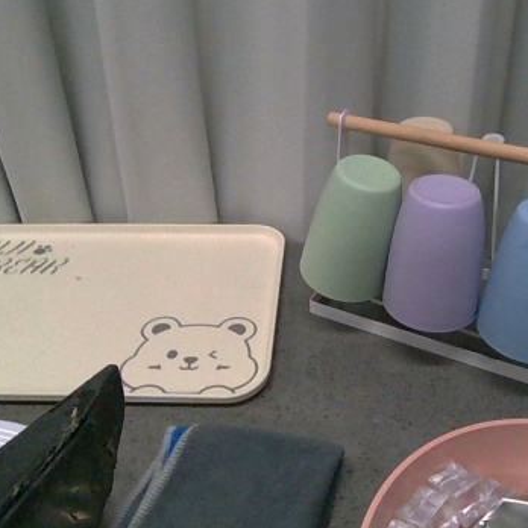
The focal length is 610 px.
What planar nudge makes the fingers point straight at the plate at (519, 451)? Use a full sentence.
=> Move 10.6 centimetres right and 19.4 centimetres down to align with the plate at (519, 451).
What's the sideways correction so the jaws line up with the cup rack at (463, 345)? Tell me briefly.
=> 11.9 centimetres right to line up with the cup rack.
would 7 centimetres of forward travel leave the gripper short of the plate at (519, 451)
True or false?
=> true
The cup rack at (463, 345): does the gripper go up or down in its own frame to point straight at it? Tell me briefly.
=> It's down in the gripper's frame.
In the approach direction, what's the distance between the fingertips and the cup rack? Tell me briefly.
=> The cup rack: 32.0 centimetres.
